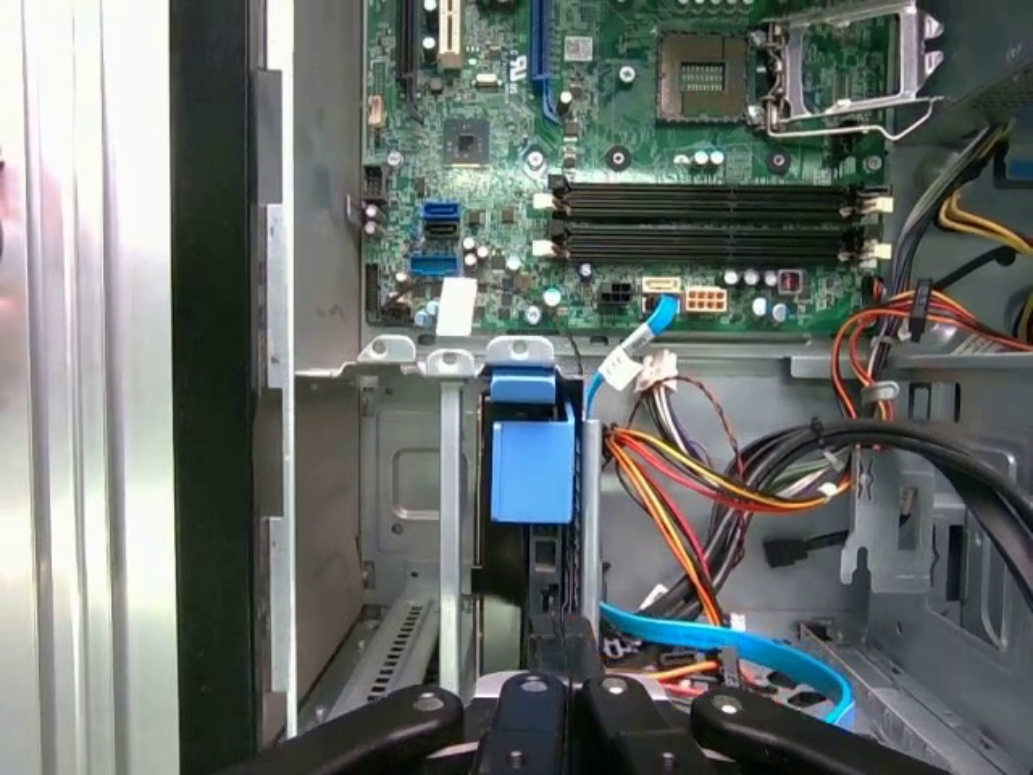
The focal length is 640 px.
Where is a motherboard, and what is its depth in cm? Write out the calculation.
Location: (568, 154)
Edge pixels: (363, 167), (883, 167)
Size in pixels = 883 - 363 = 520 px
Actual size ~ 24.0 cm
Depth = focal length * actual size / size in pixels = 640 * 24.0 / 520 = 29.5 cm
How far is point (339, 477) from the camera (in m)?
0.283
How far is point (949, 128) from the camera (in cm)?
28.3
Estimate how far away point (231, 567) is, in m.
0.151
